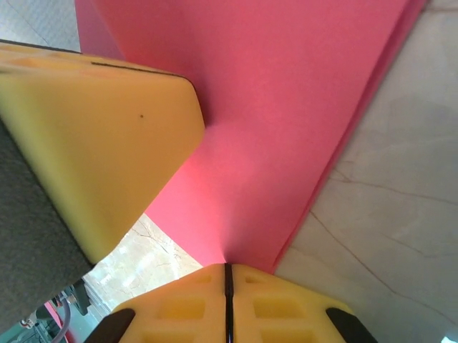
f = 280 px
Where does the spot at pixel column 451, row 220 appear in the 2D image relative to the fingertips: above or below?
The spot at pixel column 451, row 220 appears above the fingertips in the 2D image.
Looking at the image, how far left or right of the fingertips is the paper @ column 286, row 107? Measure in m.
Around 0.011 m to the right.
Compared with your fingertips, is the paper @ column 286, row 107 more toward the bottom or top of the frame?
The paper @ column 286, row 107 is nearer the top of the frame than the fingertips.
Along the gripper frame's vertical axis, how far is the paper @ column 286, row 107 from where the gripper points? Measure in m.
Offset is 0.059 m up.
